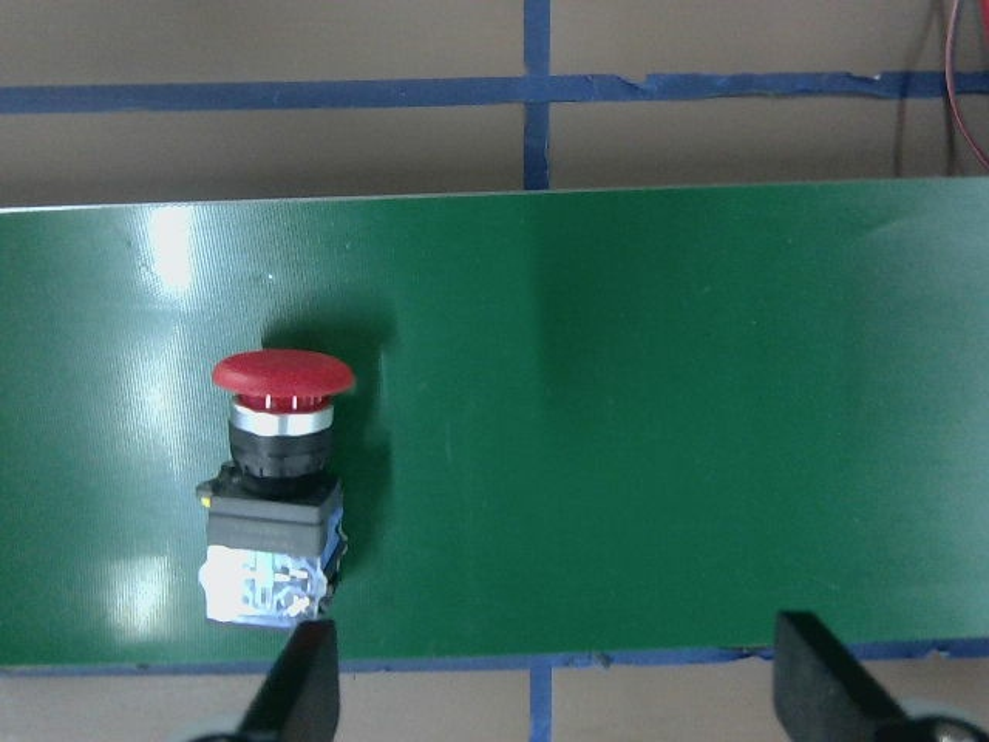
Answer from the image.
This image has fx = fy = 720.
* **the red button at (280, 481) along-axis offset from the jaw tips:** 2 in
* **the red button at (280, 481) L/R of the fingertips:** Left
